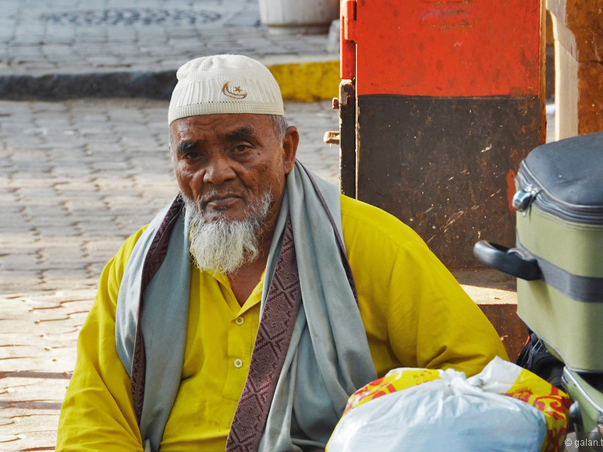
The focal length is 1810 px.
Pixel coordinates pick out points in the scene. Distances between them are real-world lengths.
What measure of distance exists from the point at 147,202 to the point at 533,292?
889 cm

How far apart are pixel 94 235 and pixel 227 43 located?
392 inches

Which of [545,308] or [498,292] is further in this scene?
[498,292]

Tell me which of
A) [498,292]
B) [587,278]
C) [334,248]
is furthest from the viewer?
[498,292]

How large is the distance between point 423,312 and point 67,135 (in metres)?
12.0

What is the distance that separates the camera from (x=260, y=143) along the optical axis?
439cm

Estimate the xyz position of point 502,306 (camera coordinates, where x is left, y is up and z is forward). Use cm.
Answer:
(-65, -26, 586)

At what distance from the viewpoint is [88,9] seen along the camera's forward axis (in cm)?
2662

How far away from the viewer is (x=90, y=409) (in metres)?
4.24

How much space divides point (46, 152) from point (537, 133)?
9224 mm

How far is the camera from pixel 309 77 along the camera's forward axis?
1758cm

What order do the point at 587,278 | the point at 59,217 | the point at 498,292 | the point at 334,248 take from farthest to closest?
the point at 59,217 → the point at 498,292 → the point at 334,248 → the point at 587,278

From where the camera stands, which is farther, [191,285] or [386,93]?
[386,93]

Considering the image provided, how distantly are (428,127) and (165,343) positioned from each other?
2.10m

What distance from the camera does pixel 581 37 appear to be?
7.16 m

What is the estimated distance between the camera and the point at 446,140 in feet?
20.4

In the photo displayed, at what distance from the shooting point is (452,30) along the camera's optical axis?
6061 millimetres

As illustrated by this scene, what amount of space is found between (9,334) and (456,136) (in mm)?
2936

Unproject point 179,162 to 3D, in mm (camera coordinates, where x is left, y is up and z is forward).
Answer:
(300, 156, 4435)

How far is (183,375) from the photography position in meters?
4.40

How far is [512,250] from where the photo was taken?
11.8 ft

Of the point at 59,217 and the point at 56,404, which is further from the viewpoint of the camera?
the point at 59,217

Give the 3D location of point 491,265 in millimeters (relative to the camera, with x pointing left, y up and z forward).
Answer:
(-363, -75, 3458)
